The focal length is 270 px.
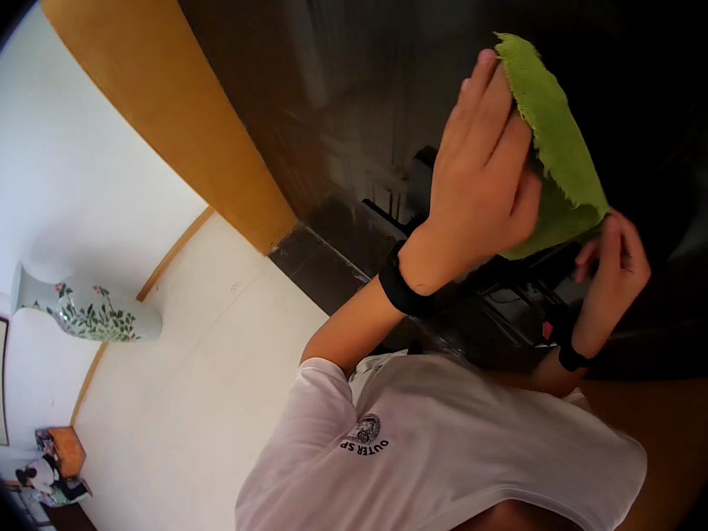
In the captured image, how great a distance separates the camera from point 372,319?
281mm

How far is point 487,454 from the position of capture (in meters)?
0.167

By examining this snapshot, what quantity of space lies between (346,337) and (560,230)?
256 mm

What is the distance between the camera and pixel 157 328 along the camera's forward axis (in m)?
1.681

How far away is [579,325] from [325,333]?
0.313 metres

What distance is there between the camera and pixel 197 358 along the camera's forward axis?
5.760ft

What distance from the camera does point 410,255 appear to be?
24.2 centimetres

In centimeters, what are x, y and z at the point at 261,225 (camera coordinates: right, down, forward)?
(-54.1, -23.0, 151.3)

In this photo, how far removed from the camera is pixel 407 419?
0.245 meters

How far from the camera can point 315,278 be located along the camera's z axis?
171.6 centimetres

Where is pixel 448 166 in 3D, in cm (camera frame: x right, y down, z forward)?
(6.8, -7.1, 17.8)

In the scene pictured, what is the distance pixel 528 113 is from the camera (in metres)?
0.119

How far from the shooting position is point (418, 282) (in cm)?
23.6

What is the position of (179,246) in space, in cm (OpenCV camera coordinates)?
(-150.3, -16.1, 198.8)
